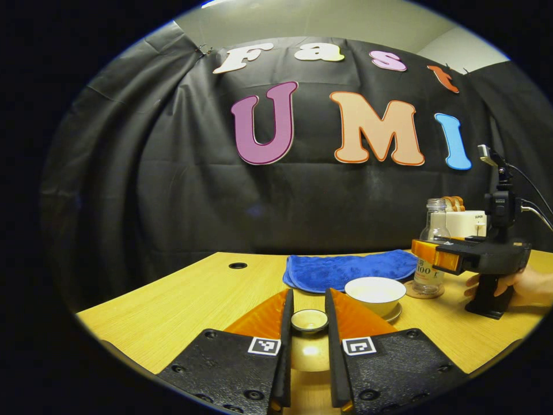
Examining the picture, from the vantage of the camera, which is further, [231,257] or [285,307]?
[231,257]

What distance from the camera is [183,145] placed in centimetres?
58.1

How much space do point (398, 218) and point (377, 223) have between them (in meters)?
0.079

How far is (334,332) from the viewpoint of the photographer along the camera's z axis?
0.248 feet

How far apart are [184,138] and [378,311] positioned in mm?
760

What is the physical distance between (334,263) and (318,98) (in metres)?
0.594

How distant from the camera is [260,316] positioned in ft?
0.330

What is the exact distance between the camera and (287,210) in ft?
1.932

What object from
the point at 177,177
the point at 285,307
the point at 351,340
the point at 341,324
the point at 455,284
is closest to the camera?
the point at 351,340

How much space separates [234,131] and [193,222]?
39.2 centimetres

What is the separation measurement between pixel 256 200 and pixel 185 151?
34.0 cm

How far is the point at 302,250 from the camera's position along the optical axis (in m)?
0.601

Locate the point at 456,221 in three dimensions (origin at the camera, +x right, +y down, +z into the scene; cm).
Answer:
(46.4, 3.8, 30.8)

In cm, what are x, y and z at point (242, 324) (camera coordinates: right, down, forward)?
(-2.4, 7.9, 9.0)

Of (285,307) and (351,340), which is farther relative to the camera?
(285,307)

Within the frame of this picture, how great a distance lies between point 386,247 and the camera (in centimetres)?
53.5

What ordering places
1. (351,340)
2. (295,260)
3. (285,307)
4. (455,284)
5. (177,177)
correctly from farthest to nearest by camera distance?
1. (177,177)
2. (295,260)
3. (455,284)
4. (285,307)
5. (351,340)

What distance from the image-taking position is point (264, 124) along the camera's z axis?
550mm

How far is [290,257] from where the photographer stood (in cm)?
44.3

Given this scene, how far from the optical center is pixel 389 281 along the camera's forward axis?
210mm

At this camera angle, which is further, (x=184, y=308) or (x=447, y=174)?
(x=447, y=174)

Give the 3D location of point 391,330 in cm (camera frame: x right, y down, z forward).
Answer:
(6.0, 7.9, 6.5)

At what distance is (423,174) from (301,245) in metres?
0.512
